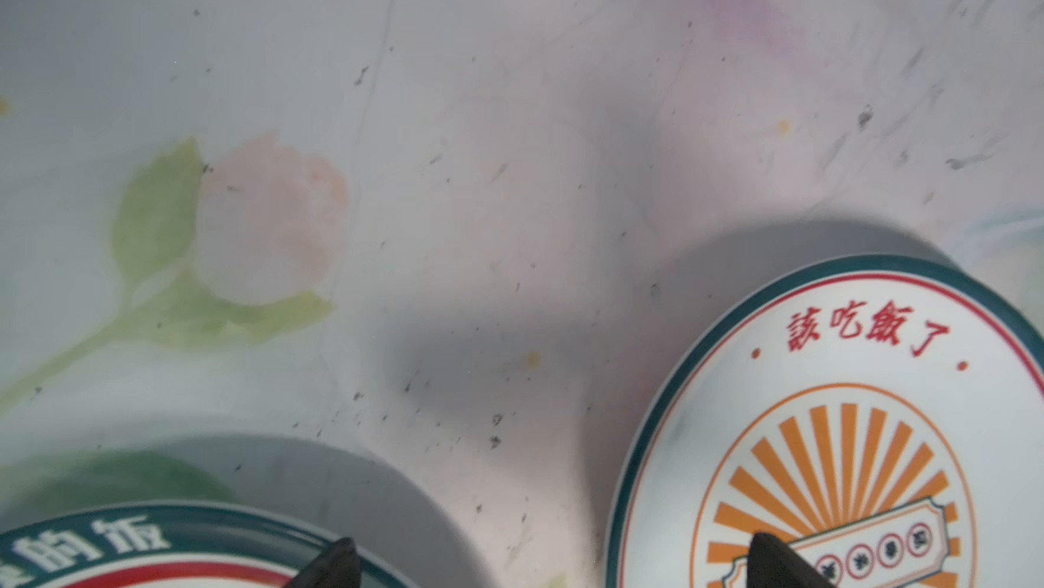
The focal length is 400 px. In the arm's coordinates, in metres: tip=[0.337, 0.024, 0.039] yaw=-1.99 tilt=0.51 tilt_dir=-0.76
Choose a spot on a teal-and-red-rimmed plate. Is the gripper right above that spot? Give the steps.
Teal-and-red-rimmed plate: at (147, 572)
Going straight down, the gripper lands at: (530, 501)
Offset right in the image ≈ -0.101 m
Offset up in the image ≈ -0.008 m
Image right, in the arm's axes = (cos(yaw), sin(yaw)) = (cos(-1.99), sin(-1.99)) = (-0.407, -0.913)
Image up, in the arm's axes = (-sin(yaw), cos(yaw)) = (0.913, -0.407)
Move = offset right × image right + offset up × image up = -0.101 × (-0.407, -0.913) + (-0.008) × (0.913, -0.407) = (0.034, 0.095) m
Target = tip + move = (0.337, 0.024) + (0.034, 0.095) = (0.371, 0.119) m
Distance to move = √(0.034² + 0.095²) = 0.101 m
Lined up (within 0.02 m)? 0.101 ≥ 0.02, so no
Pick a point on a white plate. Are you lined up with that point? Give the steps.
White plate: at (868, 419)
Going straight down, the gripper lands at: (530, 501)
Offset right in the image ≈ 0.119 m
Offset up in the image ≈ 0.019 m
Image right, in the arm's axes = (cos(yaw), sin(yaw)) = (cos(-1.99), sin(-1.99)) = (-0.407, -0.913)
Image up, in the arm's axes = (-sin(yaw), cos(yaw)) = (0.913, -0.407)
Move = offset right × image right + offset up × image up = 0.119 × (-0.407, -0.913) + 0.019 × (0.913, -0.407) = (-0.031, -0.116) m
Target = tip + move = (0.337, 0.024) + (-0.031, -0.116) = (0.306, -0.092) m
Distance to move = √((-0.031)² + (-0.116)²) = 0.120 m
Lined up (within 0.02 m)? 0.120 ≥ 0.02, so no
